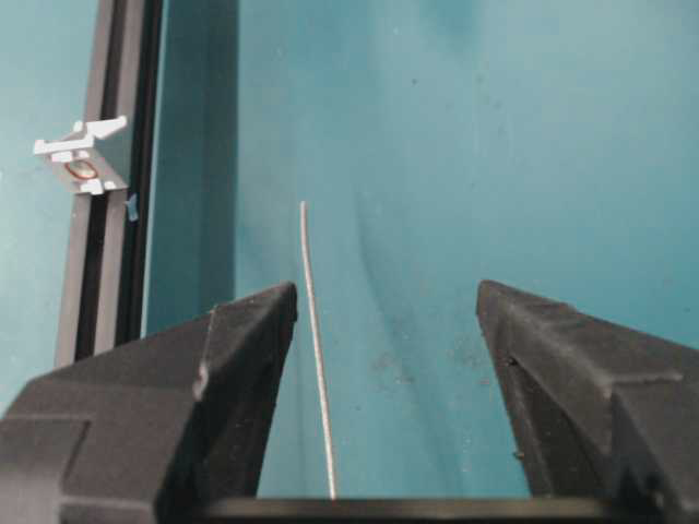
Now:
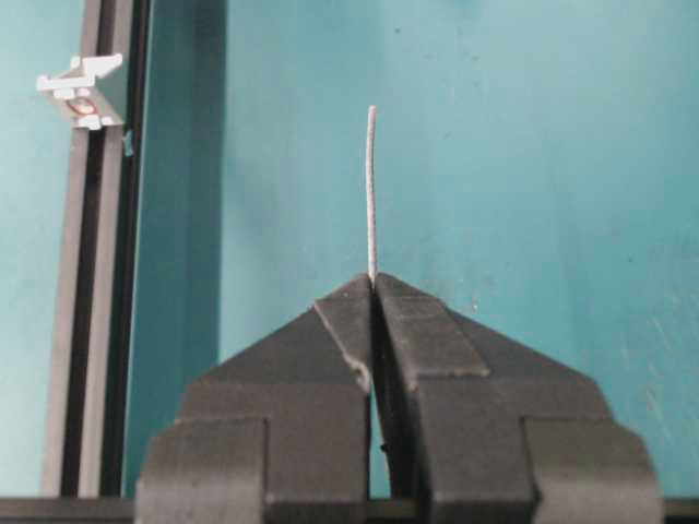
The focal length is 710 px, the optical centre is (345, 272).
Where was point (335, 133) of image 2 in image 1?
[352, 191]
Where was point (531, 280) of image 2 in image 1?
hidden
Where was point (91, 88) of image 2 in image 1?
[89, 150]
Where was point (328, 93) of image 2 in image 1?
[343, 150]
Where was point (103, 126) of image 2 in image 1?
[105, 190]
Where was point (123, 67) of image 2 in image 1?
[127, 129]
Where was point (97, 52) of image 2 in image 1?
[101, 116]
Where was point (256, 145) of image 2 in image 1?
[269, 207]
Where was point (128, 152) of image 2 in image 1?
[132, 217]
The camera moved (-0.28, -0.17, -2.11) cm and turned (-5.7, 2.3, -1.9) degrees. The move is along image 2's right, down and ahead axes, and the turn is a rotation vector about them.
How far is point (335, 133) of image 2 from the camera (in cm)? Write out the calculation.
Same point in image 1: (352, 191)
Lens distortion: small
With the camera's turn undone = (352, 191) rotated by (5.7, -2.3, 1.9) degrees = (327, 118)
Parallax in y = 118 − 133 = -15 px
Pixels from centre = 118 − 272 = -154 px
Depth = (focal length × move down − pixels from centre × move ahead) / parallax = (710 × (-0.17) − (-154) × (-2.11)) / (-15) = (-120.7 − 324.94) / (-15) = -445.64 / (-15) = 29.7 cm
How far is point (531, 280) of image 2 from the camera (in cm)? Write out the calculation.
Same point in image 1: hidden, so can't triangulate
Depth ≈ 27.2 cm
